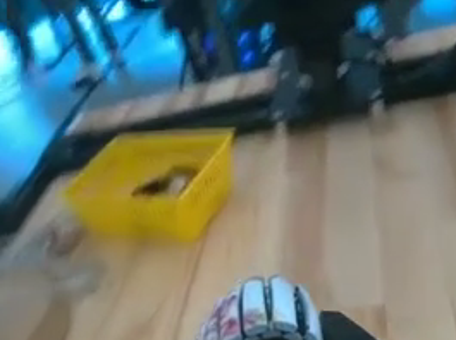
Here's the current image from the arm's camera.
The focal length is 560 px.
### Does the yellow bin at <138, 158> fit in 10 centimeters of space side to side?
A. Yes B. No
B

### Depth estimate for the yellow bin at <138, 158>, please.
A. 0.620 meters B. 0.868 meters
A

